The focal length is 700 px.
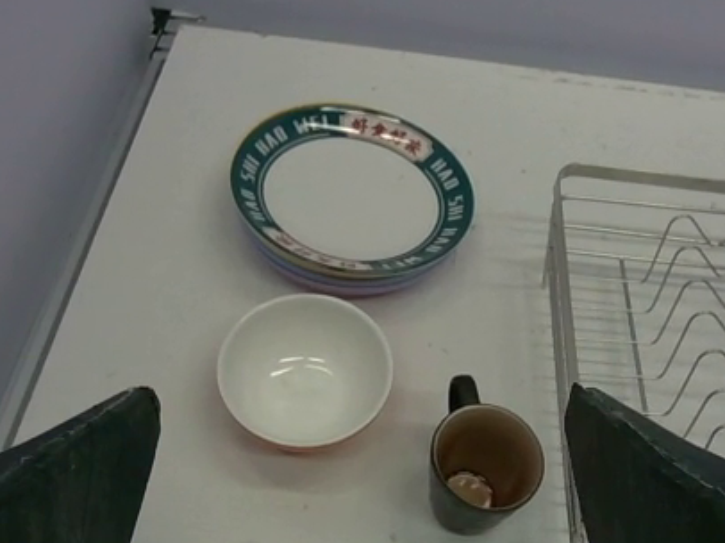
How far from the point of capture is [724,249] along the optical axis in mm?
627

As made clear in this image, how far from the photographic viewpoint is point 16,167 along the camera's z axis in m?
0.543

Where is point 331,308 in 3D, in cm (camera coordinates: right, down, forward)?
(-2.2, 2.7, 50.1)

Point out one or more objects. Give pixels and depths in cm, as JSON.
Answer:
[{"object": "bowl", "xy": [304, 368], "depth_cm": 50.5}]

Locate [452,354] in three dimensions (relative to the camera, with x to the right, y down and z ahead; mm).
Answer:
(71, 65, 542)

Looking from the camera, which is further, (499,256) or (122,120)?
(122,120)

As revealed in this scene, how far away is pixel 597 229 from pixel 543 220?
0.164ft

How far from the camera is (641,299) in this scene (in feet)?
1.919

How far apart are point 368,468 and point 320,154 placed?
0.915ft

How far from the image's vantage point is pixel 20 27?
53.4 cm

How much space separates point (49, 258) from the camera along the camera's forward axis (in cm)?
58.8

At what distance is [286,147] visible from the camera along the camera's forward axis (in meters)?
0.613

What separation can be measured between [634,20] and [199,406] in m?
0.610

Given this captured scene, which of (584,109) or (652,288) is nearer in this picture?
(652,288)

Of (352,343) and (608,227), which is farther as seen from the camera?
(608,227)

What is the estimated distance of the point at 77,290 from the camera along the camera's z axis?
22.00 inches

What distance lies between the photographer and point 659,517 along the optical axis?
92 millimetres

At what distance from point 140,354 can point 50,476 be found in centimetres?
44.2
